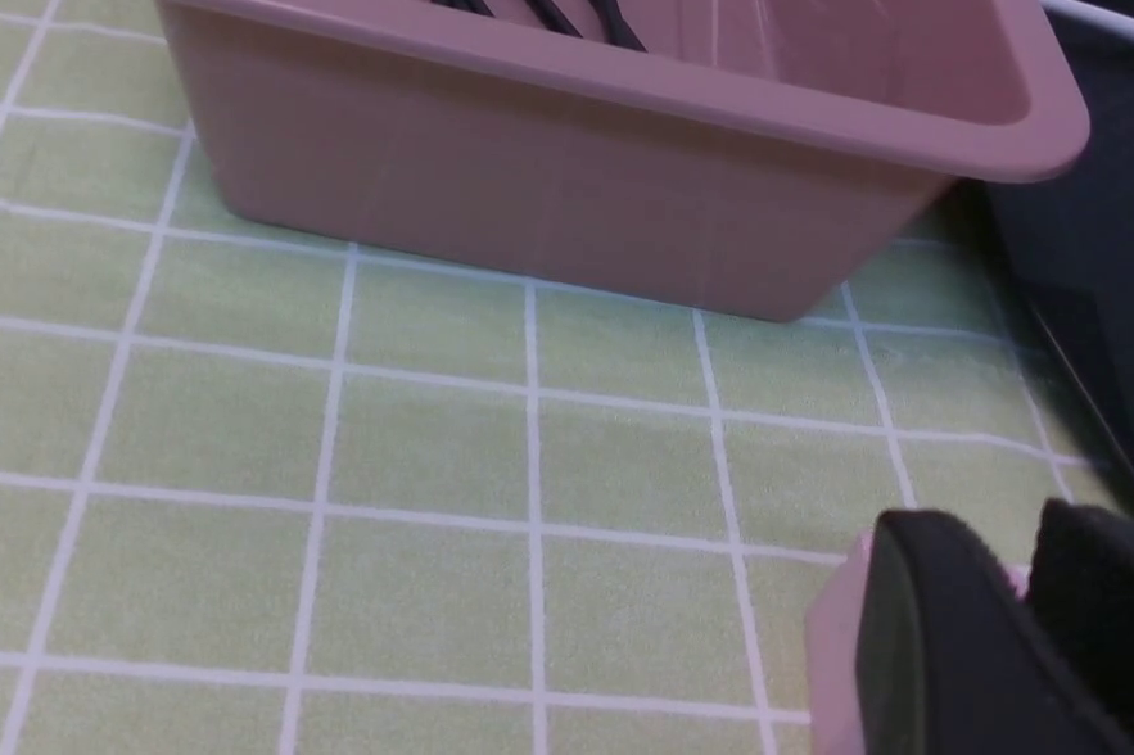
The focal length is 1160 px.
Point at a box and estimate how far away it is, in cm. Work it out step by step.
Position in the image: (555, 163)
Endpoints: (180, 76), (1071, 76)
Apparent size = 1071 − 180 = 891 px
Physical size ≈ 21.4 cm
Distance = focal length × physical size / apparent size = 1160 × 21.4 / 891 = 27.9 cm
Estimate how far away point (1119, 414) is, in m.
0.325
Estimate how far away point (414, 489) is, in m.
0.271
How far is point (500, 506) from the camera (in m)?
0.274
